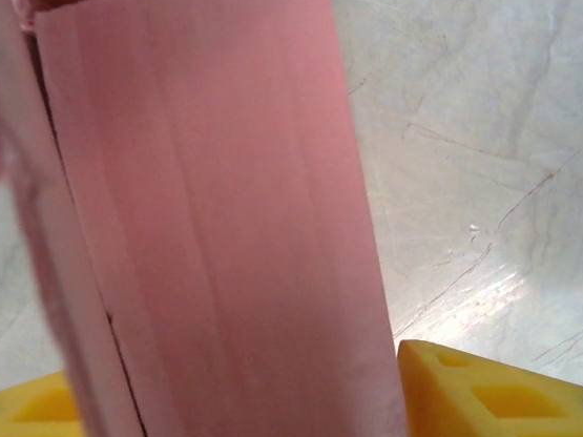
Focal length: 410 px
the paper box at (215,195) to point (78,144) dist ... 18 mm.
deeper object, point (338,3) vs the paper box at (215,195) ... Point (338,3).
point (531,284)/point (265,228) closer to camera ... Point (265,228).
